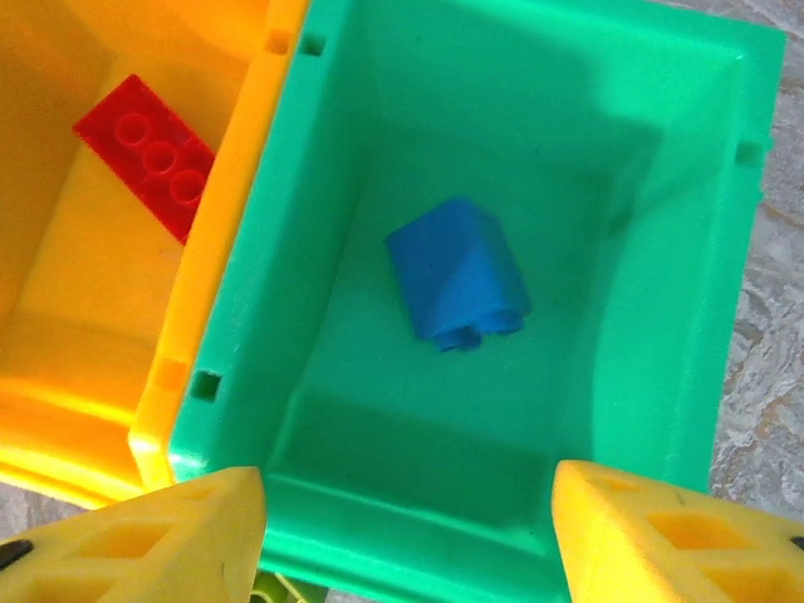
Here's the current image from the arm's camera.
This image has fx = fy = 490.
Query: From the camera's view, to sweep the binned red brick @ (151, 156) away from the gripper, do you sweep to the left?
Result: Yes
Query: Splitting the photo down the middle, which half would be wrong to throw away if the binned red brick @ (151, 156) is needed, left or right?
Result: Left
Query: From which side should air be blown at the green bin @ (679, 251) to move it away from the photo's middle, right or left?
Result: Left
